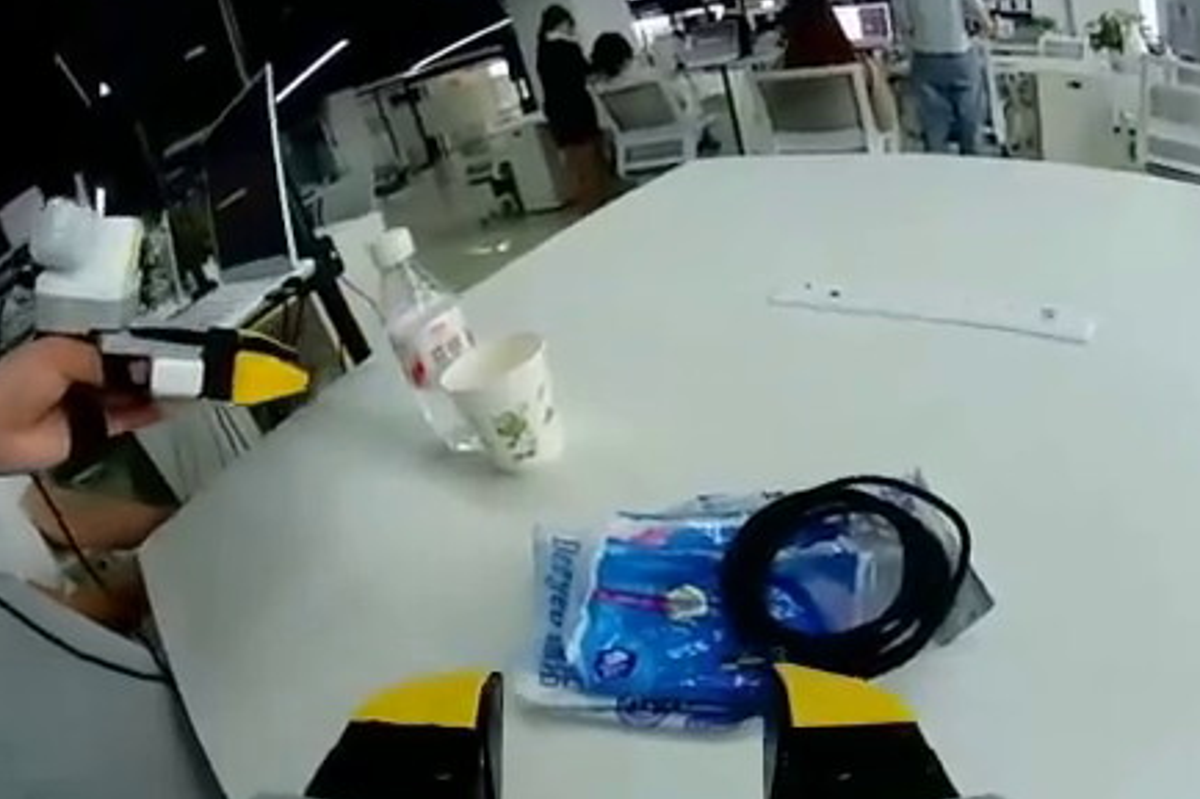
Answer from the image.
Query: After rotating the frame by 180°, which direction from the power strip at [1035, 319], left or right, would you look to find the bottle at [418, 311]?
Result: Right.
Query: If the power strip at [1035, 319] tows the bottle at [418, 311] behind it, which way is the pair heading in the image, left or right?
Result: Right.
